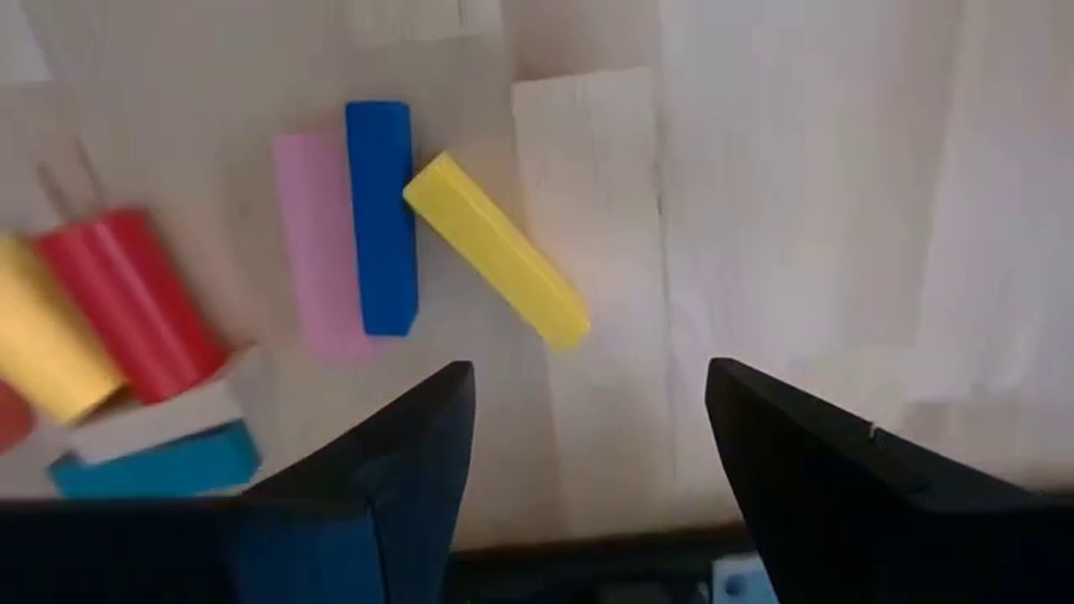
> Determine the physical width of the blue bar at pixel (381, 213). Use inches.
0.7
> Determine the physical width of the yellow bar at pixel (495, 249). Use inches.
0.7
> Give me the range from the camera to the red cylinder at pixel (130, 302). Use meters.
0.170
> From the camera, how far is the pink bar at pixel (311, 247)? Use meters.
0.181
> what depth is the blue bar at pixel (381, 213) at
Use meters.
0.164
